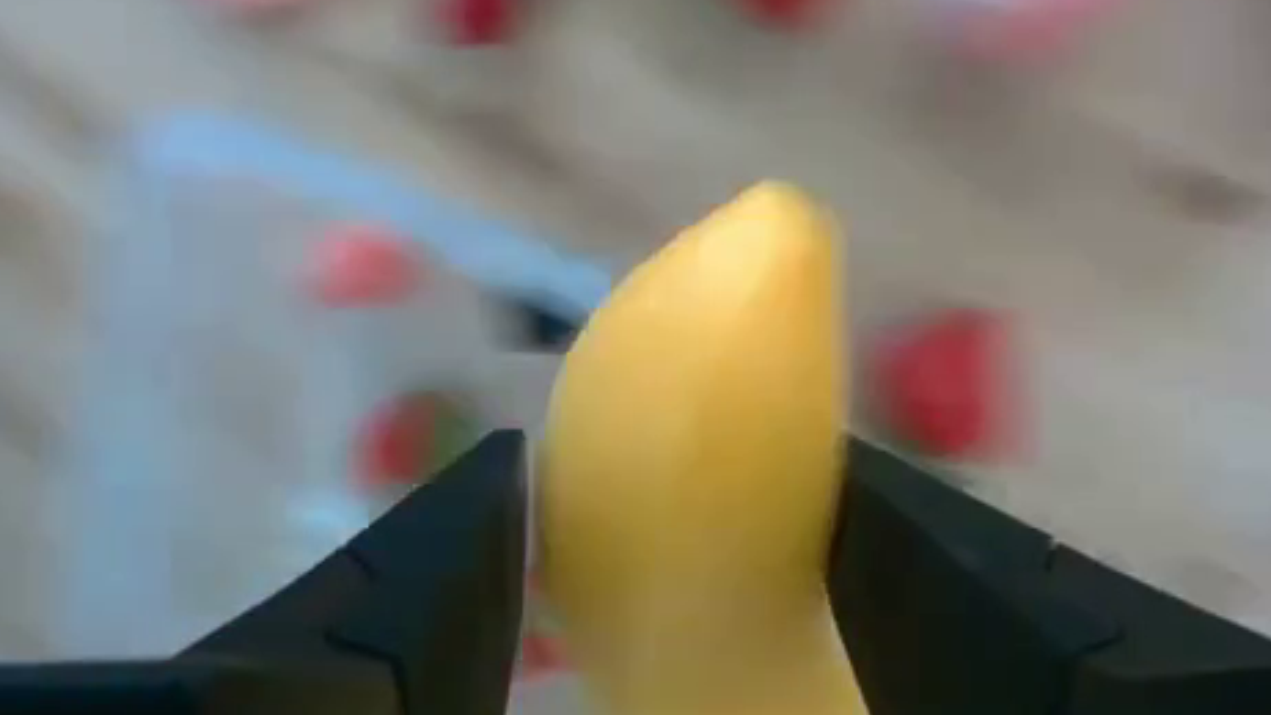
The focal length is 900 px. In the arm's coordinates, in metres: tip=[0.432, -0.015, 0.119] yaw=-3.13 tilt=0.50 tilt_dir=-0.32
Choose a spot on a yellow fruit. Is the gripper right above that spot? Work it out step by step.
Yellow fruit: pixel (694, 433)
Where the gripper would land: (693, 472)
Error right in the picture ≈ 0.006 m
Error up in the picture ≈ 0.011 m
Picture right, in the arm's axes = (cos(yaw), sin(yaw)) = (cos(-3.13), sin(-3.13)) = (-1.000, -0.012)
Picture up, in the arm's axes = (-sin(yaw), cos(yaw)) = (0.012, -1.000)
Move = error right × picture right + error up × picture up = 0.006 × (-1.000, -0.012) + 0.011 × (0.012, -1.000) = (-0.006, -0.011) m
New position = tip + move = (0.432, -0.015) + (-0.006, -0.011) = (0.426, -0.026) m
Length of the move = √((-0.006)² + (-0.011)²) = 0.013 m
Lined up (within 0.02 m)? 0.013 < 0.02, so yes
